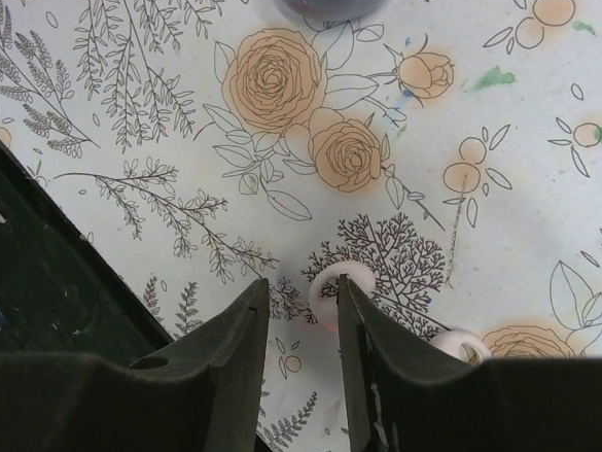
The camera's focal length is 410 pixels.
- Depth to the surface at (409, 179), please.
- 15.1 cm.
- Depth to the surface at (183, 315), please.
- 18.3 cm.
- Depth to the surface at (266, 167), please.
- 16.4 cm.
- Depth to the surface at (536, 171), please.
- 13.9 cm.
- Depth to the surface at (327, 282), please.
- 16.3 cm.
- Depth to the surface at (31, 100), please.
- 18.9 cm.
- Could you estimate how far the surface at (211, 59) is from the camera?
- About 16.4 cm from the camera.
